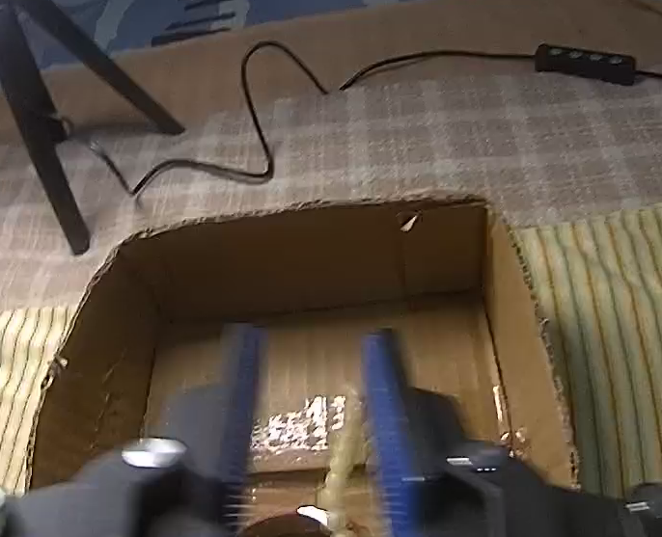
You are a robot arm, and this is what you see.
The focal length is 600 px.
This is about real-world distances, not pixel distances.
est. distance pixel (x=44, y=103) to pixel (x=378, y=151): 20 centimeters
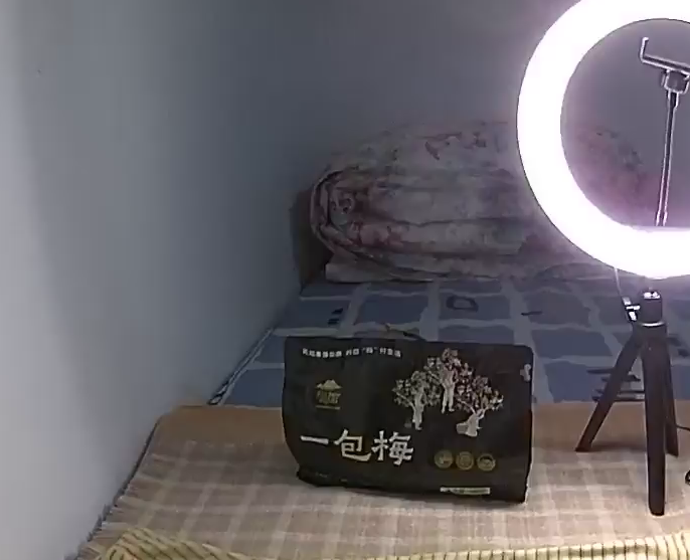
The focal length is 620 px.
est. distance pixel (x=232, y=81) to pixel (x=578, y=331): 71 centimeters
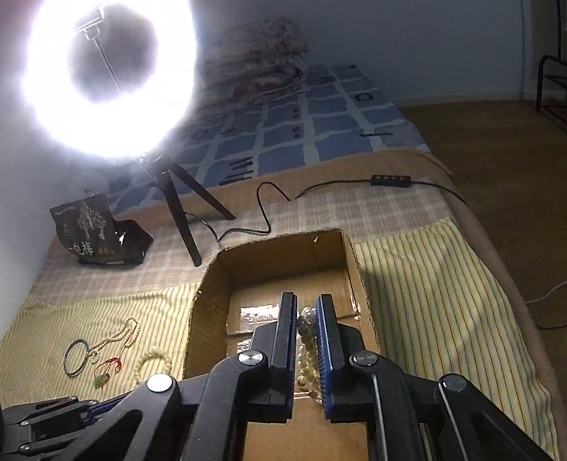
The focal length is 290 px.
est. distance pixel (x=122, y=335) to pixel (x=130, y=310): 5 centimeters
